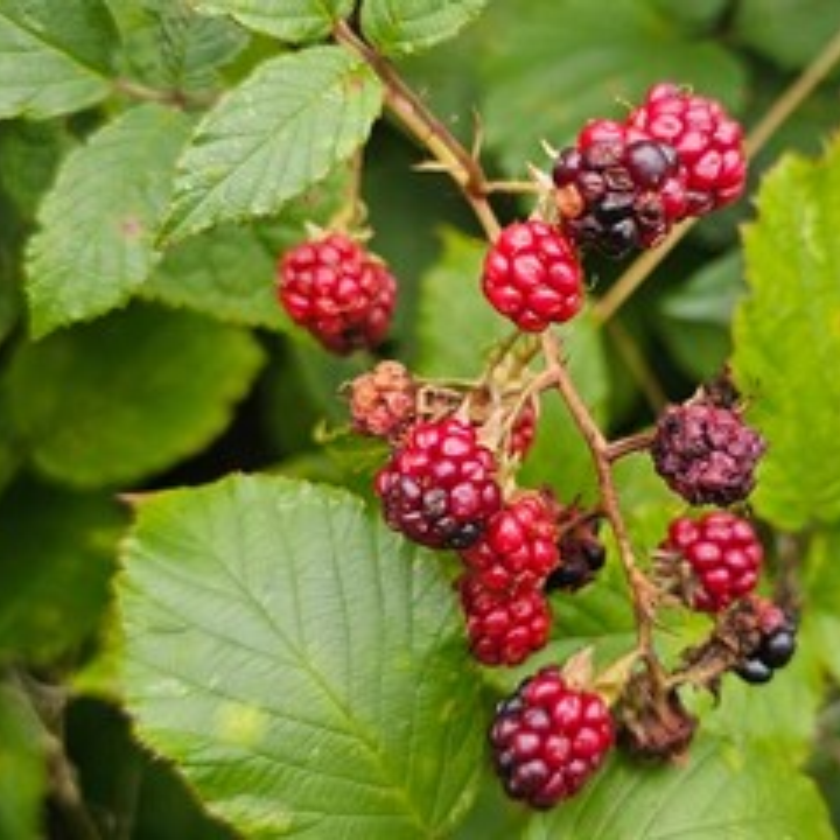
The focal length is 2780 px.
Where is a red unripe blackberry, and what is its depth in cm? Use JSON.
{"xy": [547, 740], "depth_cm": 32.5}
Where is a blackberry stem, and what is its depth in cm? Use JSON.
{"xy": [425, 127], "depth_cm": 34.3}
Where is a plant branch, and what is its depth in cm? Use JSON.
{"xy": [610, 505], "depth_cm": 33.2}
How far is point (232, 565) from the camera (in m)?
0.336
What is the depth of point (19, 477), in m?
0.429
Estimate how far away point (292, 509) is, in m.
0.337
